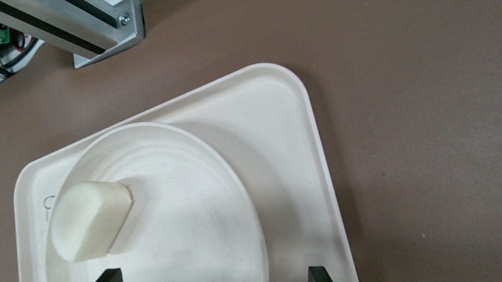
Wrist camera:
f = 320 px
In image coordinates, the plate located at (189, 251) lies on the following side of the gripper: left.
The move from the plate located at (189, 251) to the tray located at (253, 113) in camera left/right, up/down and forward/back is 4.5 cm to the right, 9.7 cm up and 1.2 cm back.
